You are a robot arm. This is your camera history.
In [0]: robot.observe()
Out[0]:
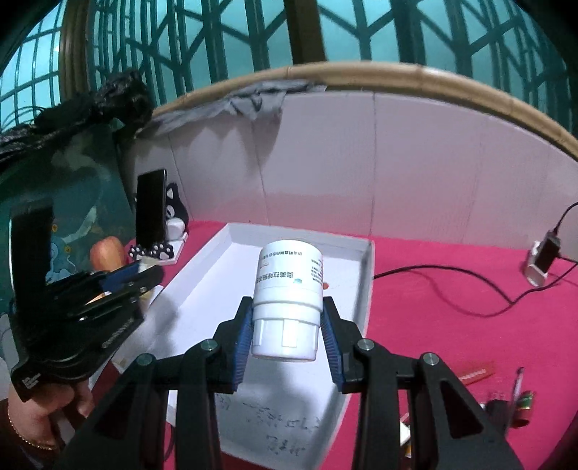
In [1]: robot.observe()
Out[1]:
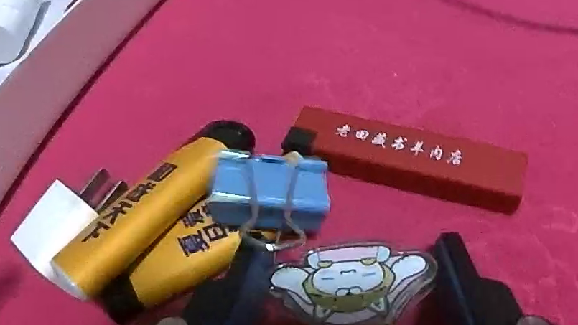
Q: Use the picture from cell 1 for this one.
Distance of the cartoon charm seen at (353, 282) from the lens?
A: 109 mm
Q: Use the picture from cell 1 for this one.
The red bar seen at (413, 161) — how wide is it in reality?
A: 21 mm
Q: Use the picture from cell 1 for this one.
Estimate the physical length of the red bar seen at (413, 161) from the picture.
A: 69 mm
